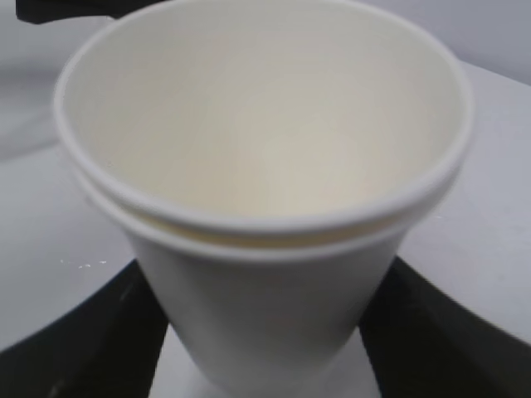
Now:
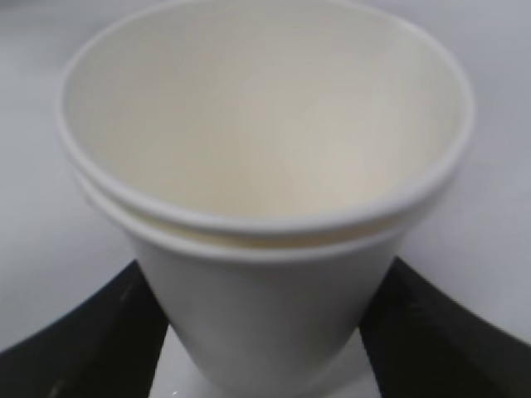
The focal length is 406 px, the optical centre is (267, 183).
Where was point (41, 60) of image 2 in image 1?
out of view
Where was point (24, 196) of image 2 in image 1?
out of view
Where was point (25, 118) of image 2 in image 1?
out of view
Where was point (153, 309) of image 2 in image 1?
on the gripper
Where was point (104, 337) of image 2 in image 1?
on the gripper
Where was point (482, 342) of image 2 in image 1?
on the gripper
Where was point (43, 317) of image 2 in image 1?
out of view
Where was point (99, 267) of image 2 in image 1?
out of view
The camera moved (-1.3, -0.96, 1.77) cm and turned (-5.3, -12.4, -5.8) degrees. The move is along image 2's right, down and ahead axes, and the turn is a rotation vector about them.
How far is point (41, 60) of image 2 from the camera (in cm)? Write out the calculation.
In image 1: out of view, so can't triangulate
Estimated depth ≈ 29.7 cm
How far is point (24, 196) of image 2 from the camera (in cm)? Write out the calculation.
In image 1: out of view, so can't triangulate
Estimated depth ≈ 20.1 cm
